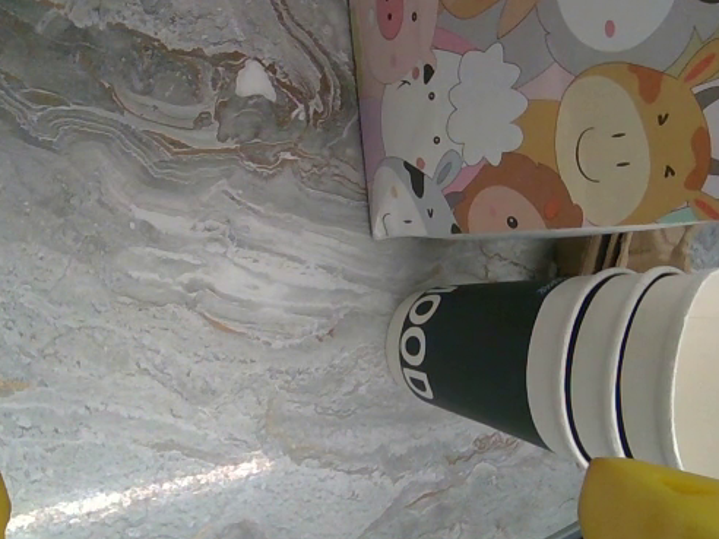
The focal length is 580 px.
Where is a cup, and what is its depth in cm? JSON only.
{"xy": [591, 400], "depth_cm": 20.9}
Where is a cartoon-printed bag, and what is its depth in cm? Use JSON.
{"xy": [548, 73], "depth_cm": 19.7}
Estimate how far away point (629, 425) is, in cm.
20.0
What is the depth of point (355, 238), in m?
0.301
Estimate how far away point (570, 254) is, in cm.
38.5
